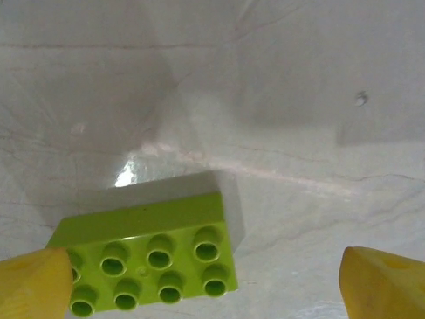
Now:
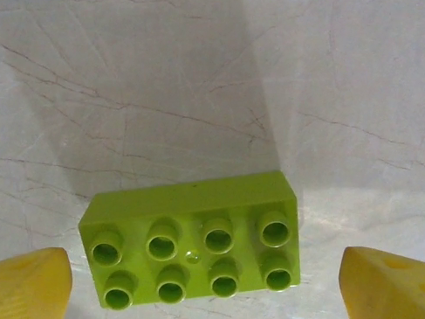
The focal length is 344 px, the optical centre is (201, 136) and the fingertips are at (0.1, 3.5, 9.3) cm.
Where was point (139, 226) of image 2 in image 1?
[95, 249]
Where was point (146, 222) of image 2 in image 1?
[98, 246]
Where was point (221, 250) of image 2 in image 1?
[163, 266]
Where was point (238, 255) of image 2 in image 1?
[181, 268]
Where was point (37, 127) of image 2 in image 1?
[3, 174]
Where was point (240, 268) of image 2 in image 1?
[184, 279]
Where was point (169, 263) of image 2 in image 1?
[123, 278]
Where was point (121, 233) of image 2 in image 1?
[80, 255]
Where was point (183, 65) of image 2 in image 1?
[116, 114]
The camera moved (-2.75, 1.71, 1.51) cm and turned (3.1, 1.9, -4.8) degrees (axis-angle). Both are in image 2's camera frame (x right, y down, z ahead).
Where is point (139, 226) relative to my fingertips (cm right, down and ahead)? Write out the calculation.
In image 1: (95, 249)
Lens distortion: small
With the camera's turn undone = (95, 249) rotated by (-3.1, -1.9, 4.8) degrees = (70, 261)
Parallax in x = 70 − 139 = -69 px
Pixels from centre = 70 − 201 = -131 px
Depth = (focal length × move right − pixels from centre × move ahead) ÷ parallax = (344 × (-2.75) − (-131) × 1.51) ÷ (-69) = (-946 − (-197.81)) ÷ (-69) = -748.19 ÷ (-69) = 10.8 cm
Right of the camera = (x − centre x) × depth ÷ focal length = (139 − 201) × 10.8 ÷ 344 = -1.9 cm
Down from the camera = (y − centre y) × depth ÷ focal length = (226 − 136) × 10.8 ÷ 344 = 2.8 cm
Offset = (right, down, depth) − fingertips = (-1.9, 2.8, 10.8) − (0.1, 3.5, 9.3) = (-2.0, -0.7, 1.5) cm
Between the fingers? no
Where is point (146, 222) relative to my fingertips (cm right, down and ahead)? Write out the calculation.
In image 1: (98, 246)
Lens distortion: small
With the camera's turn undone = (98, 246) rotated by (-3.1, -1.9, 4.8) degrees = (73, 258)
Parallax in x = 73 − 146 = -73 px
Pixels from centre = 73 − 201 = -128 px
Depth = (focal length × move right − pixels from centre × move ahead) ÷ parallax = (344 × (-2.75) − (-128) × 1.51) ÷ (-73) = (-946 − (-193.28)) ÷ (-73) = -752.72 ÷ (-73) = 10.3 cm
Right of the camera = (x − centre x) × depth ÷ focal length = (146 − 201) × 10.3 ÷ 344 = -1.6 cm
Down from the camera = (y − centre y) × depth ÷ focal length = (222 − 136) × 10.3 ÷ 344 = 2.6 cm
Offset = (right, down, depth) − fingertips = (-1.6, 2.6, 10.3) − (0.1, 3.5, 9.3) = (-1.7, -0.9, 1.0) cm
Between the fingers? maybe
